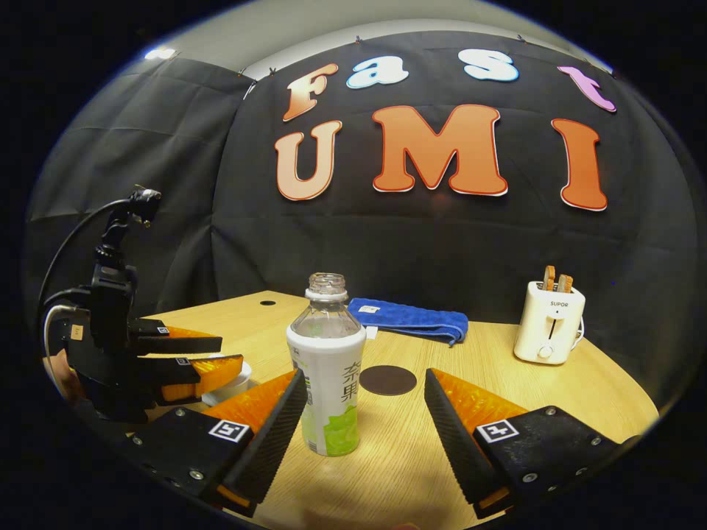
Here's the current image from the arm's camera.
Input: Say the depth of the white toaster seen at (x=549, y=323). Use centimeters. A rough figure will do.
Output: 31 cm.
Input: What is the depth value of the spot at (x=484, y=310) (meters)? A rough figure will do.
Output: 0.56 m.
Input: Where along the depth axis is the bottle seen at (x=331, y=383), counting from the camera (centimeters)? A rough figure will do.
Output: 15 cm.
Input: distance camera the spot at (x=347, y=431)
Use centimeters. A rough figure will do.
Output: 17 cm.
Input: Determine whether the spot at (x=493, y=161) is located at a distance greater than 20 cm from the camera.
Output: Yes.
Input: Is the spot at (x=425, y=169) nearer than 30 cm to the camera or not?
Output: No.
